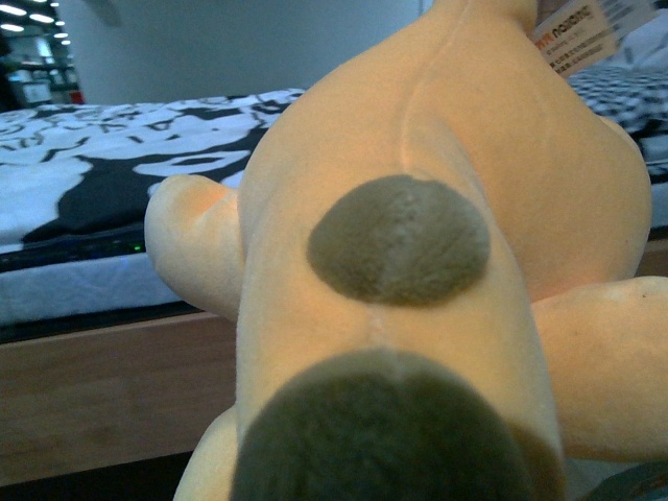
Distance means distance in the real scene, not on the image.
point 424,239–point 494,93 distance: 5.7cm
nearer of point 469,51 and point 453,359: point 453,359
distance between point 404,392 and point 645,405: 5.3cm
